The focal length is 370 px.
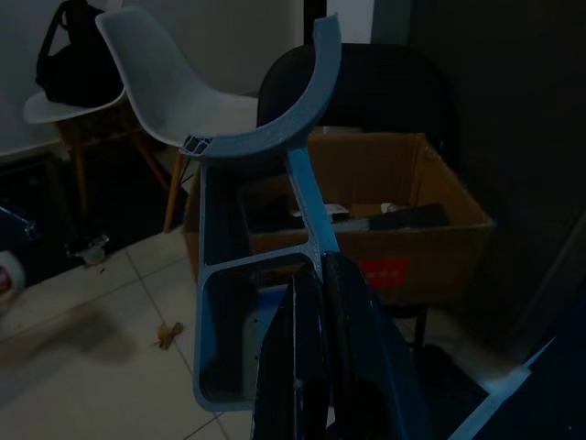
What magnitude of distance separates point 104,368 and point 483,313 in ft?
2.92

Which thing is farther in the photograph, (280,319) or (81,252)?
(81,252)

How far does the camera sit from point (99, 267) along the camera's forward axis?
3.742 feet

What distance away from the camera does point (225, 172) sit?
5.19 inches

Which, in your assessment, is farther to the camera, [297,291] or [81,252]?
[81,252]

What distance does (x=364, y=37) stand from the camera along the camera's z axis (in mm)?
735

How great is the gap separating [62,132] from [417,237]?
1420 mm

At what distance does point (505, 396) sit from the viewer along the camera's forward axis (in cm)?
77.2

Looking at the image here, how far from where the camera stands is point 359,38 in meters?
0.74

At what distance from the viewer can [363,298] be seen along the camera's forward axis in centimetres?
8.3

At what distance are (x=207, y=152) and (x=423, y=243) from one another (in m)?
0.42

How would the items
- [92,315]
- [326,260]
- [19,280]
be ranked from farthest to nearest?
1. [92,315]
2. [19,280]
3. [326,260]

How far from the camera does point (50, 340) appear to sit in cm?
94.4

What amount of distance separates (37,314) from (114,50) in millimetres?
734

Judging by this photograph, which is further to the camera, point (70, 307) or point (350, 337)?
point (70, 307)

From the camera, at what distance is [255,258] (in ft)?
0.37

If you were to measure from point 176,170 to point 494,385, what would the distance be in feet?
3.30

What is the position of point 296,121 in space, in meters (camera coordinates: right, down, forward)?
(0.001, -0.028, 0.114)

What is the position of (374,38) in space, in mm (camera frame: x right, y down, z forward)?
(164, -344, 735)

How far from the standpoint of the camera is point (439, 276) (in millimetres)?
525

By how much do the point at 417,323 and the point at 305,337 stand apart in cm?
74.5

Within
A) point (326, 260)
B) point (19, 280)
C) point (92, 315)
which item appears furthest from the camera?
point (92, 315)

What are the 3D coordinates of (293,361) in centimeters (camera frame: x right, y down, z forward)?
(0.0, 2.8, 6.9)
